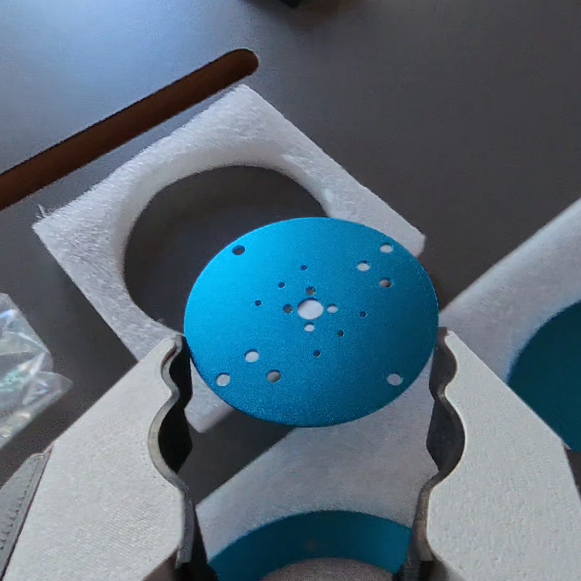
measured depth of point (469, 103) (centimeters) ... 25.0
measured depth of point (252, 311) (centimeters) ... 15.7
point (413, 77) camera depth (centimeters) ... 26.2
camera-to-point (38, 264) distance (centimeters) ... 22.6
measured depth of point (113, 441) (centimeters) ... 9.1
distance from camera to point (116, 438) (centimeters) ... 9.2
depth reading for point (393, 482) (centimeters) ... 16.1
